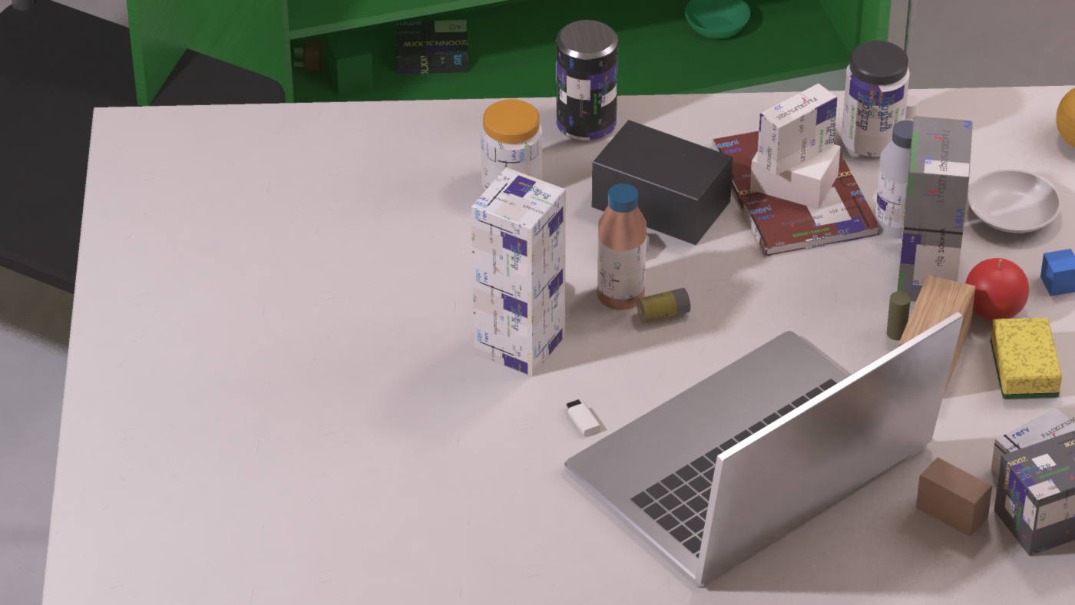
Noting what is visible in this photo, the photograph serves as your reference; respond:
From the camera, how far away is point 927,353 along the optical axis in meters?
3.06

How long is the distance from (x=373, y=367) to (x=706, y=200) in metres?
0.40

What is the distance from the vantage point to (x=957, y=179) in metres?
3.24

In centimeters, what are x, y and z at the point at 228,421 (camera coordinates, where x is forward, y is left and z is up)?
(323.2, 30.7, -11.9)

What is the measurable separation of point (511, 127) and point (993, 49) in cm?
165.8

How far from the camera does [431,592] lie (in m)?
3.06

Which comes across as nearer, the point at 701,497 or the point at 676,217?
the point at 701,497

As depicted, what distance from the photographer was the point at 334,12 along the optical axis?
14.928ft

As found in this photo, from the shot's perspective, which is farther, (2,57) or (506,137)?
(2,57)

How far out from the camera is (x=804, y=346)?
3.29 meters

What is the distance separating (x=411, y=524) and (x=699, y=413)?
12.38 inches

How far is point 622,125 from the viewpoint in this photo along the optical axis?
3569 millimetres

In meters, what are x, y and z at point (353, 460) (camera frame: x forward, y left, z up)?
(3.193, 0.180, -0.155)

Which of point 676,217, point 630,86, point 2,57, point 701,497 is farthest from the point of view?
point 630,86

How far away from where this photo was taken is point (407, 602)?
3056mm

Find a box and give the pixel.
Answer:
(797,129)

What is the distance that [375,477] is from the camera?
317.6 centimetres

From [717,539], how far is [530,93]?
6.127ft
